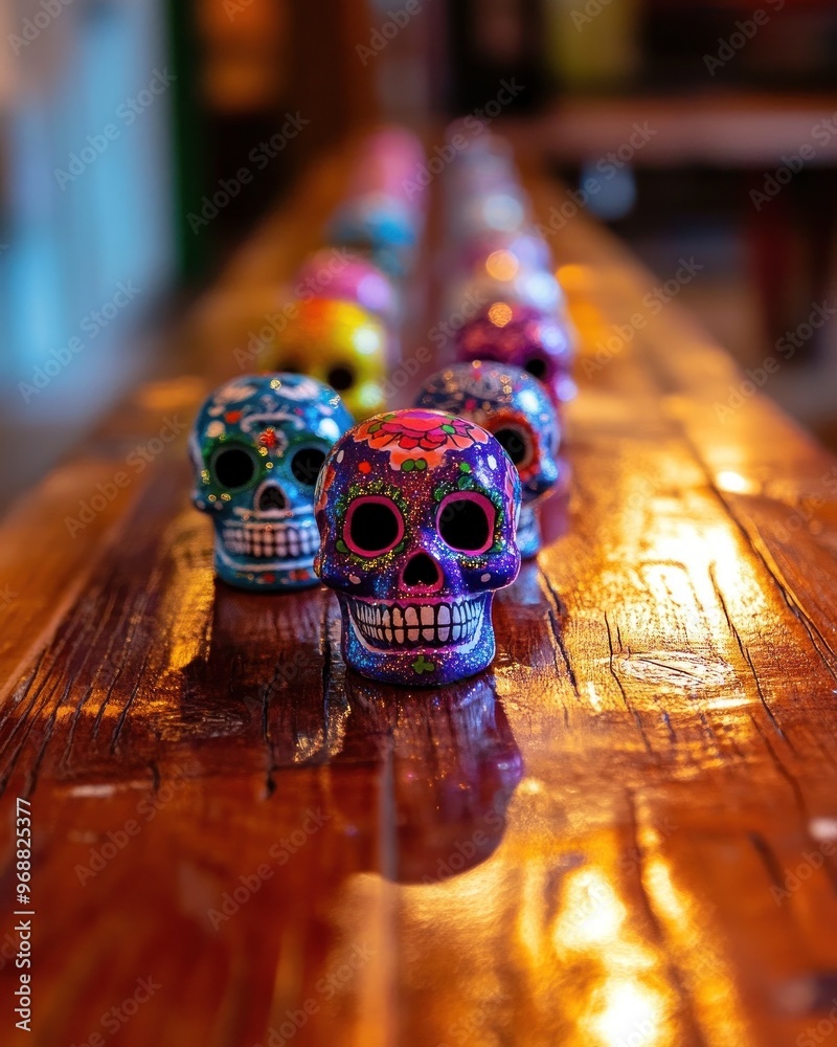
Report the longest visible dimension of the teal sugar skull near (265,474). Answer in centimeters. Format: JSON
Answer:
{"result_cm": 8.1}
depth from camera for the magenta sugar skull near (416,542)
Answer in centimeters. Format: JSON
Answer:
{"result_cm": 66.8}
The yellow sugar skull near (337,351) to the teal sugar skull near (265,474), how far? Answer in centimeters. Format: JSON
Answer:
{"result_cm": 15.5}
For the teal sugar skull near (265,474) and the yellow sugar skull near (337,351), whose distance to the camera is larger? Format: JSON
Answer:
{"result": "yellow sugar skull"}
